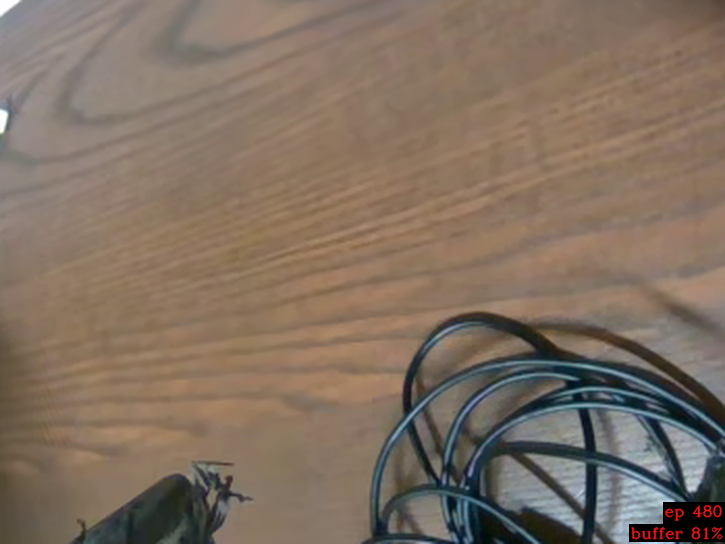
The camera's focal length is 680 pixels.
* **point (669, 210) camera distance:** 274 millimetres
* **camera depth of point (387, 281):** 351 millimetres
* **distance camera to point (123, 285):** 465 millimetres
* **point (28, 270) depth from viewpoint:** 524 millimetres
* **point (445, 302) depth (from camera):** 332 millimetres
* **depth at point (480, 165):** 323 millimetres
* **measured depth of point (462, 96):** 330 millimetres
